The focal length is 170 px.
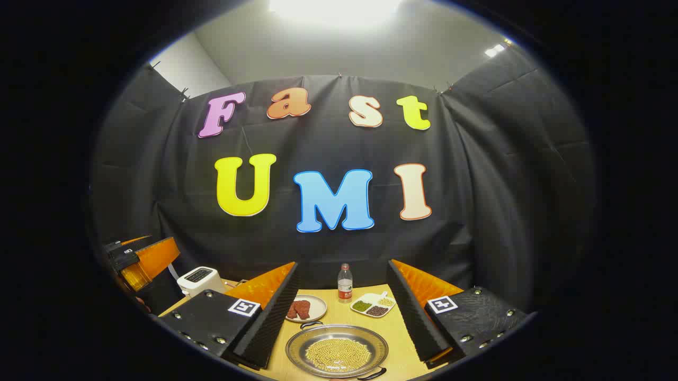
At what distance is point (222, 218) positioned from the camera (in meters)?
0.669

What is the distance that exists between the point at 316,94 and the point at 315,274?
3.403 feet

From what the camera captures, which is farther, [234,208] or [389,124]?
[389,124]

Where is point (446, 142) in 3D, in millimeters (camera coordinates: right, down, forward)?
(596, -329, 772)

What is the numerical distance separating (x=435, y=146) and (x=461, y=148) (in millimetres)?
181

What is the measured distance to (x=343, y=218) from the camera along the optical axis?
74.1 centimetres

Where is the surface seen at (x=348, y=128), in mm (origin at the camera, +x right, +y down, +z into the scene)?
(40, -355, 753)

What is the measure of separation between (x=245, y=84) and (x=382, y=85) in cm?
84.1

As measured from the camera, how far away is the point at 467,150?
72.5cm

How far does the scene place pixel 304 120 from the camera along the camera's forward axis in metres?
0.741

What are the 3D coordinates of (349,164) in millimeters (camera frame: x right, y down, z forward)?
(44, -153, 744)

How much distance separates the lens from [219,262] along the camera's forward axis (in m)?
0.647

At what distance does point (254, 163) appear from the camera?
0.705m

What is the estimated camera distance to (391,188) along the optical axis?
0.749m

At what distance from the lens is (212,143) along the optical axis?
2.206 ft

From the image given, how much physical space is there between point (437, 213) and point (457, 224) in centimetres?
15.9

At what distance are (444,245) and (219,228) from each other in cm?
114.4

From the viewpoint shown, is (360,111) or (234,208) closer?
(234,208)

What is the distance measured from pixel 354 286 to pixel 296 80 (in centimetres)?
129.3

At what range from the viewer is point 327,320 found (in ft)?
1.537

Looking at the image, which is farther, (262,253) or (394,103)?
(394,103)
